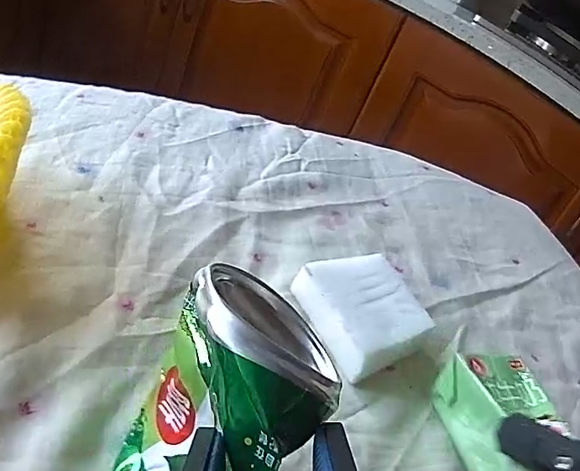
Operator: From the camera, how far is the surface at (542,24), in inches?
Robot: Its depth is about 35.2 in.
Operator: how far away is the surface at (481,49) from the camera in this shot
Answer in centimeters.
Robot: It's roughly 75.6 cm from the lens.
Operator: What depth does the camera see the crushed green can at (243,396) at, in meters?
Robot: 0.108 m.
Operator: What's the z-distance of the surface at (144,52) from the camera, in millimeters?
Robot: Estimated at 1090 mm.
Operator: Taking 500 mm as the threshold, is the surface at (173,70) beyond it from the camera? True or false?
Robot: true
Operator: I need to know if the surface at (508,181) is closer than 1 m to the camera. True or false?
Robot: true
